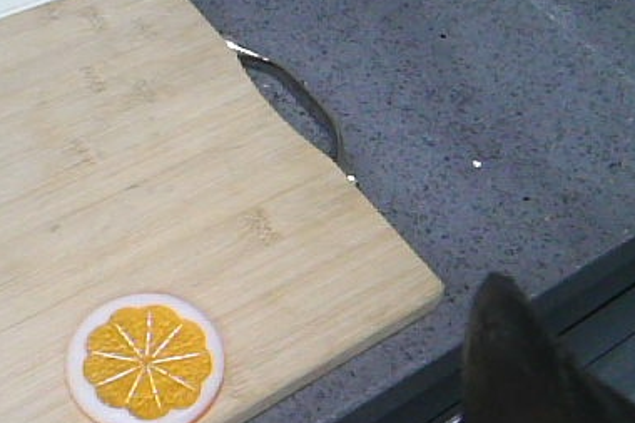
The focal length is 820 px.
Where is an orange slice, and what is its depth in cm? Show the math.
Position in the image: (146, 361)
Edges: (66, 366), (223, 366)
Span in pixels = 223 - 66 = 157 px
True span ~ 5.8 cm
Distance = focal length * true span / span in pixels = 820 * 5.8 / 157 = 30.3 cm
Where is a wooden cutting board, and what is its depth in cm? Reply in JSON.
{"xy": [10, 213], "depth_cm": 34.7}
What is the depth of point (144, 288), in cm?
32.6
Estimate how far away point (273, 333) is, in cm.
31.7
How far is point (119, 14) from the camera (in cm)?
42.5
